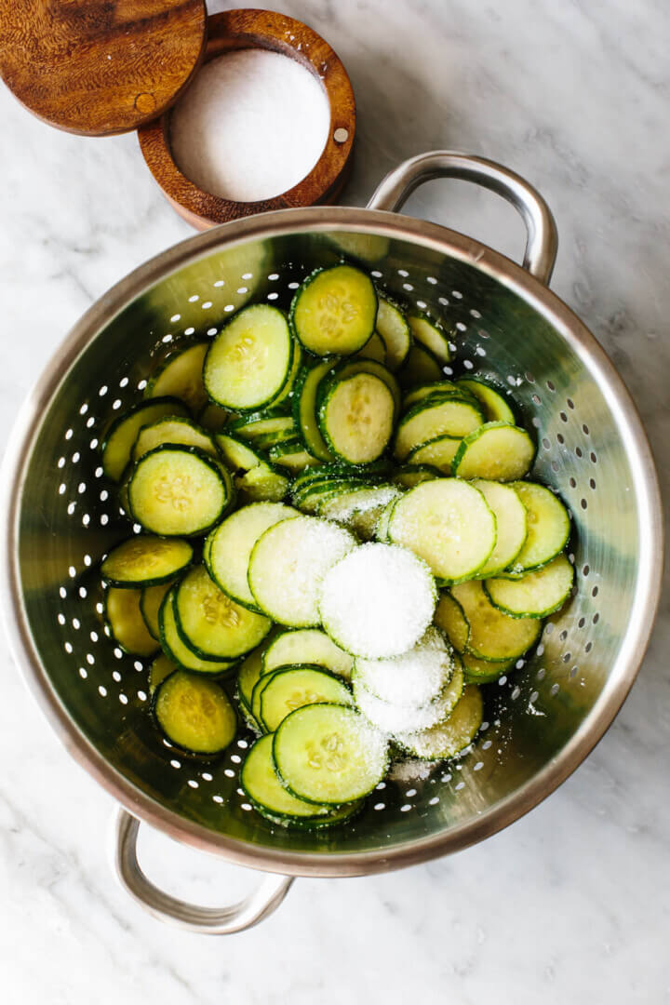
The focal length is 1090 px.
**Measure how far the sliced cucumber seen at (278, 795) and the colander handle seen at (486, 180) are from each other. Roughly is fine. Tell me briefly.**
About 27cm apart.

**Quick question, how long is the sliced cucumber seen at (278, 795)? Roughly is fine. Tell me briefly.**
Looks like 5cm.

